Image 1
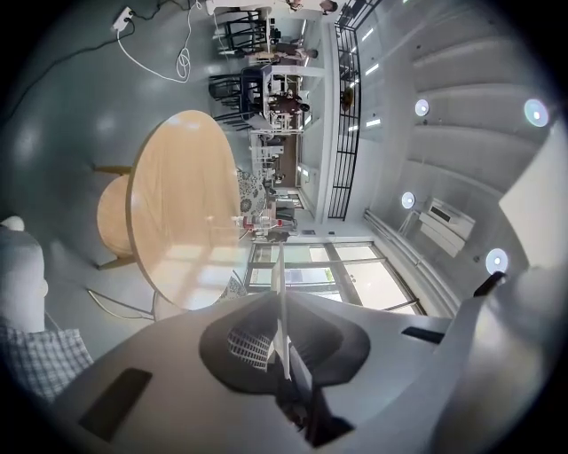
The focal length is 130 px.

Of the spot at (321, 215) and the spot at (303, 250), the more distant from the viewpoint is the spot at (321, 215).
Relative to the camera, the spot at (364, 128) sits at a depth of 3.42 meters.
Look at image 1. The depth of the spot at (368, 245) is 3.98 meters.
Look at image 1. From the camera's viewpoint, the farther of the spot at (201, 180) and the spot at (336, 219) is the spot at (336, 219).
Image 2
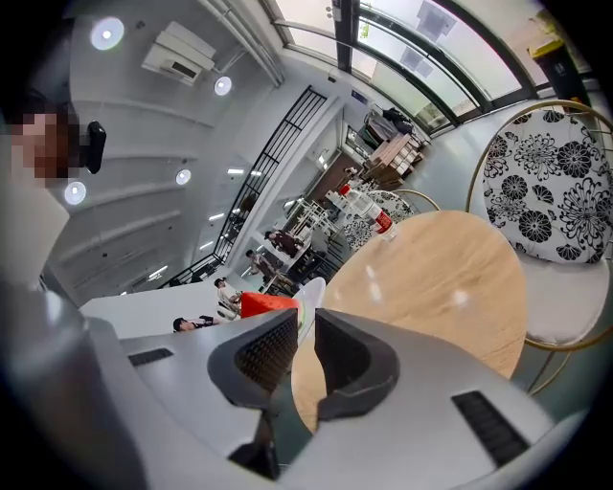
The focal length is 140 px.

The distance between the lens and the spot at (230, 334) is 0.06 meters.
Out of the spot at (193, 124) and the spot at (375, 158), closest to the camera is the spot at (375, 158).
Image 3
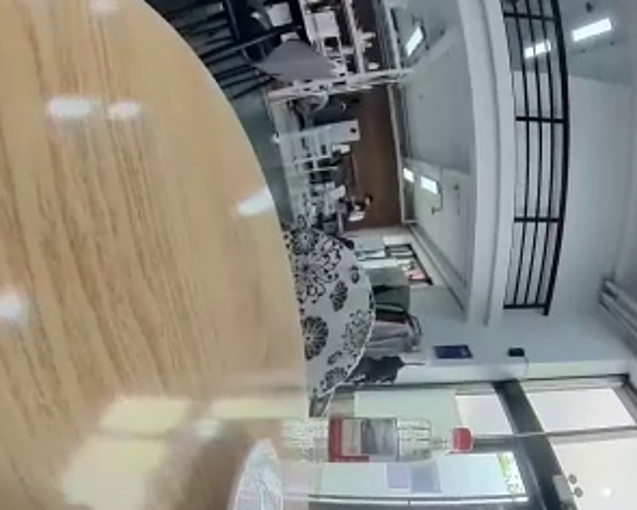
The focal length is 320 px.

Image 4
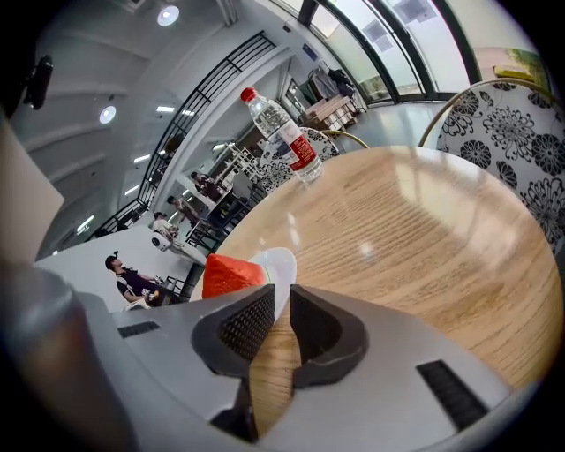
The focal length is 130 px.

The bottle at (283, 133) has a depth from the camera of 0.21 meters.
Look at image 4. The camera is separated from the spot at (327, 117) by 1.99 meters.
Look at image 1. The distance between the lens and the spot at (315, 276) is 3.07 meters.
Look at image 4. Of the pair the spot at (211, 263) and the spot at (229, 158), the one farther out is the spot at (229, 158).
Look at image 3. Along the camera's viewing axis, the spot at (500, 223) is 3.88 meters out.
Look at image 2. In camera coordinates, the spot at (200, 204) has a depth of 4.49 meters.
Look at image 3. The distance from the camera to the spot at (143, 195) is 0.12 meters.
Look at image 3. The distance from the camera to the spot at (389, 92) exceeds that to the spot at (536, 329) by 1.91 meters.
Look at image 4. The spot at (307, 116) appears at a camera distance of 2.32 meters.
